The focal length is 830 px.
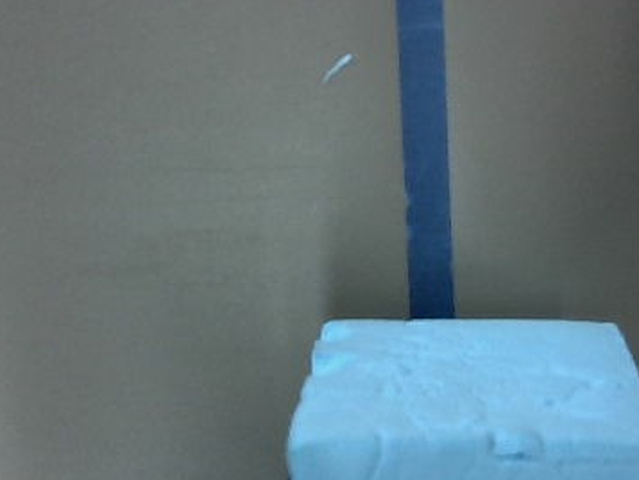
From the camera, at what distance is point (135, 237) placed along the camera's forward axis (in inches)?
7.43

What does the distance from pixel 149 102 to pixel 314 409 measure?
0.08m

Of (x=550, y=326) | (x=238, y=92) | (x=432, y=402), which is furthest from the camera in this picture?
(x=238, y=92)

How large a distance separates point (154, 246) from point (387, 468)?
0.09 meters

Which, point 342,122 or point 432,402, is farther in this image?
point 342,122

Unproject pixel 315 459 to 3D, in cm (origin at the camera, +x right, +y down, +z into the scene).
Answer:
(0.0, 3.3, 12.6)

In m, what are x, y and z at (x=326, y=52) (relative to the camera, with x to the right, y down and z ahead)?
(0.001, -0.039, 0.174)

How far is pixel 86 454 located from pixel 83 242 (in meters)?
0.05

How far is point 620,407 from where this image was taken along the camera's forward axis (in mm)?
128

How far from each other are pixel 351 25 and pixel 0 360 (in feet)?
0.36

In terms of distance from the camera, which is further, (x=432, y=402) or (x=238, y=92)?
(x=238, y=92)

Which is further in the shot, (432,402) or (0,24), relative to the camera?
(0,24)

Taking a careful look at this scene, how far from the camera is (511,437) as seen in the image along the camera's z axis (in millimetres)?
122

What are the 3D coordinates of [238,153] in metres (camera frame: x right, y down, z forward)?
(-0.017, -0.019, 0.182)

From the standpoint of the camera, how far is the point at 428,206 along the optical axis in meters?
0.18

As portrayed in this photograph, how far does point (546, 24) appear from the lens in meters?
0.17

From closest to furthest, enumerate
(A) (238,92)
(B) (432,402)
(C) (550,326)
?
1. (B) (432,402)
2. (C) (550,326)
3. (A) (238,92)

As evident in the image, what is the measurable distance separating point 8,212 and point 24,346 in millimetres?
31

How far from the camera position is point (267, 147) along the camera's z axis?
18.0 cm

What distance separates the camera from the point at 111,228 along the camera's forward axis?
0.19 m

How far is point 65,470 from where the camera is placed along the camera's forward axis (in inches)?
7.97

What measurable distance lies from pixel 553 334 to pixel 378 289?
0.04m

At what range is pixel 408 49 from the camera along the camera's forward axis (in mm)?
171
